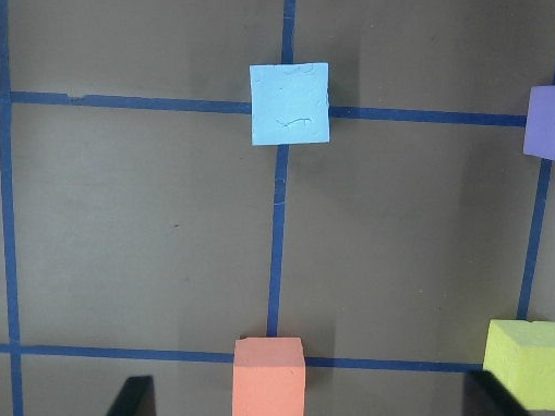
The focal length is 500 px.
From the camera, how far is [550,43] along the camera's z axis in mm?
433

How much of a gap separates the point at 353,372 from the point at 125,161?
0.966 ft

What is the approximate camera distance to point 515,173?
456 mm

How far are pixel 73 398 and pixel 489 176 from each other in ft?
1.467

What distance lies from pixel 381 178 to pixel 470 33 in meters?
0.145

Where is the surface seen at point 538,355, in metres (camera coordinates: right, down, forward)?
(0.220, 0.125, 0.428)

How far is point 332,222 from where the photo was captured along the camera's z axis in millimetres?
463

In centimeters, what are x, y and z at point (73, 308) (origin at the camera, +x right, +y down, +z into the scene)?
(-19.2, 9.5, 47.5)

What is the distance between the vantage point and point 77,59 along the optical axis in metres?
0.428

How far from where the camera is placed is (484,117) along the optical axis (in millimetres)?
445

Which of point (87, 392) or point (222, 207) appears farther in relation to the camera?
point (87, 392)

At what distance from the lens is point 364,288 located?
47.6 centimetres

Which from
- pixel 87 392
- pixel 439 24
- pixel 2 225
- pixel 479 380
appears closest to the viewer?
pixel 479 380

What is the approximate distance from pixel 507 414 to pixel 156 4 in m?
0.404

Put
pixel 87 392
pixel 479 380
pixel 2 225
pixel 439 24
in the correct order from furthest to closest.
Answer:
pixel 87 392, pixel 2 225, pixel 439 24, pixel 479 380

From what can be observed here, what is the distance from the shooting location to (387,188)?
0.457 metres

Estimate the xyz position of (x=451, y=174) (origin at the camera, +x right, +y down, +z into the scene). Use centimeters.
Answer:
(15.7, -3.0, 45.5)

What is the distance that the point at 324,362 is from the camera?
1.611 feet

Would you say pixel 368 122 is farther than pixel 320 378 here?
No

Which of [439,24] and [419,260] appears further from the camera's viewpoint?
[419,260]

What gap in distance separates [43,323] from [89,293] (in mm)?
56

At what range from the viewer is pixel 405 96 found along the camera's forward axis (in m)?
0.440

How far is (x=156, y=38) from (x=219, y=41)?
5.4 centimetres
